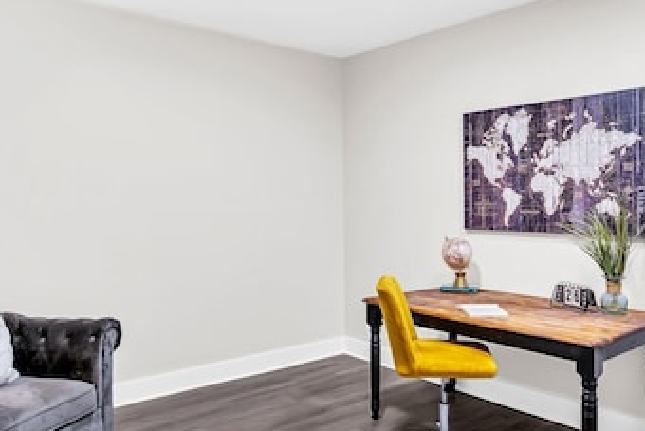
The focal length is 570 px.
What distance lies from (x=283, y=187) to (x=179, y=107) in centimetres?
100

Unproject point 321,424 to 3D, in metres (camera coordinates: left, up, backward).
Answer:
(0.00, -1.20, -3.31)

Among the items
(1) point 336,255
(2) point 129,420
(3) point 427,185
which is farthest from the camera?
(1) point 336,255

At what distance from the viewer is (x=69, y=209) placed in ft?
11.5

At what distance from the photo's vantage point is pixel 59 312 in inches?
137

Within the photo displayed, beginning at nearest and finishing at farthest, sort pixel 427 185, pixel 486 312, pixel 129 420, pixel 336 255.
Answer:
pixel 486 312 < pixel 129 420 < pixel 427 185 < pixel 336 255

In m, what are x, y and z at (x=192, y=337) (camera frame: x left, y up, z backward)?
(0.88, -0.83, -3.99)

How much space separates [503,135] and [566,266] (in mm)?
891

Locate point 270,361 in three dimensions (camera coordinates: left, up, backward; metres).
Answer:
(0.38, -1.10, -4.35)

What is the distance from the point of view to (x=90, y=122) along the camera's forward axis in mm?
3550

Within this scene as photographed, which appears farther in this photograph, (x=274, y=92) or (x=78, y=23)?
(x=274, y=92)

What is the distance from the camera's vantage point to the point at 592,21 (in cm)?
301

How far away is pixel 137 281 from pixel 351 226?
1765mm

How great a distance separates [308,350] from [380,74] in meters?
2.26

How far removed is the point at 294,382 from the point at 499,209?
1867mm

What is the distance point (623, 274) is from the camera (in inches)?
112

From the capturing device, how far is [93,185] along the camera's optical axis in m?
3.57

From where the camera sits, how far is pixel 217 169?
13.4 feet

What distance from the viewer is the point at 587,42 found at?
3.04m

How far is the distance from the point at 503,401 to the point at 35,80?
11.1 ft

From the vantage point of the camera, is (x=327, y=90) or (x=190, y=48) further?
(x=327, y=90)

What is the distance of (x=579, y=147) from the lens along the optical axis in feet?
10.1

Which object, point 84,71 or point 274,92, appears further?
point 274,92
